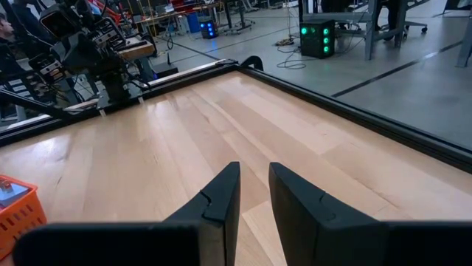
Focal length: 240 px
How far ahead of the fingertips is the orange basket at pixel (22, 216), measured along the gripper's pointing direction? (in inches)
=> 5.6 inches
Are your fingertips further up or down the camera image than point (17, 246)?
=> up
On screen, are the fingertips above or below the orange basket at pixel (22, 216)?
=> above
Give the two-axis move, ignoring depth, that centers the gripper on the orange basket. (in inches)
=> 10.7 inches to the left; 5.7 inches down
